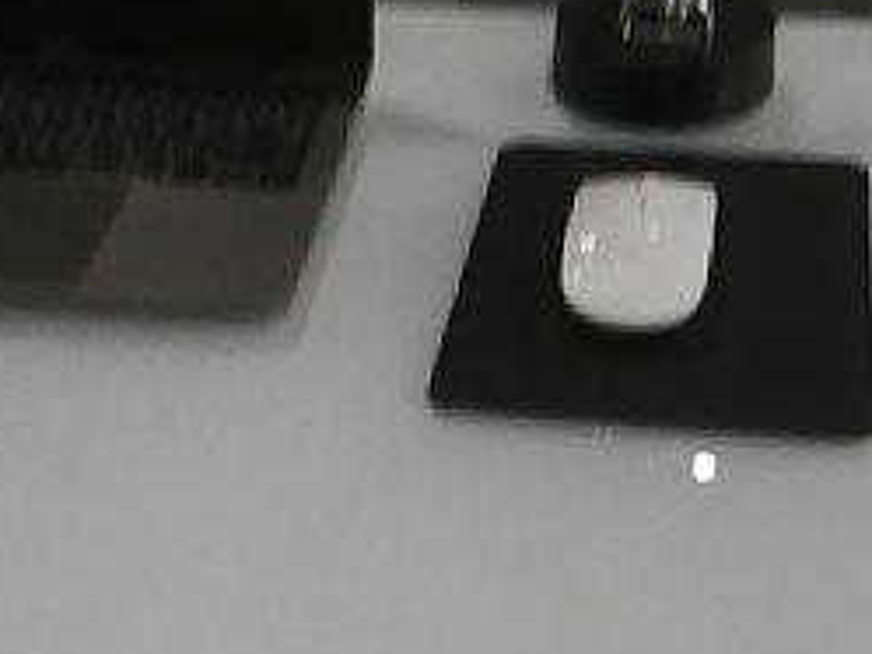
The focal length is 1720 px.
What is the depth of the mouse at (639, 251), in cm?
66.5
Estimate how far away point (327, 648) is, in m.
0.54
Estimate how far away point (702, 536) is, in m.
0.58
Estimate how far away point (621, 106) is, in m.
0.80
